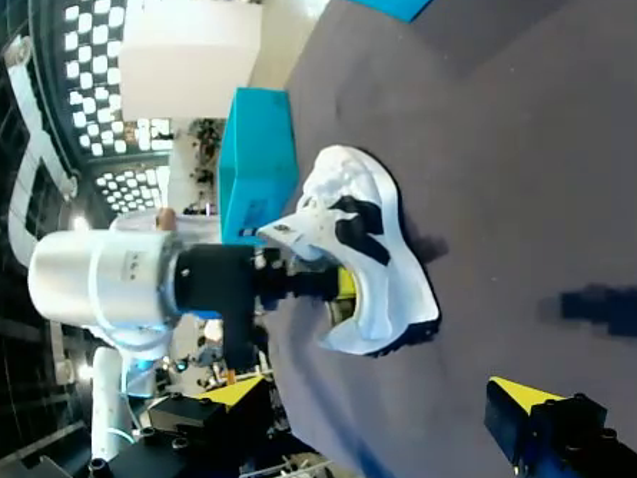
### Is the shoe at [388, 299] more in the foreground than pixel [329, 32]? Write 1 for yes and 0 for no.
1

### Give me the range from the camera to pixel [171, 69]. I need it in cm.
The camera is 459.0 cm from pixel [171, 69].

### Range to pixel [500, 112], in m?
Pixel [500, 112] sits about 0.214 m away.

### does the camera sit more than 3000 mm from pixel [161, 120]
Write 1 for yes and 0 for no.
1

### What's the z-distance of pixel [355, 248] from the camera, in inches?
Pixel [355, 248] sits about 12.1 in away.

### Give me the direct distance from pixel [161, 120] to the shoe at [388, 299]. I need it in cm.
roughly 769.0 cm

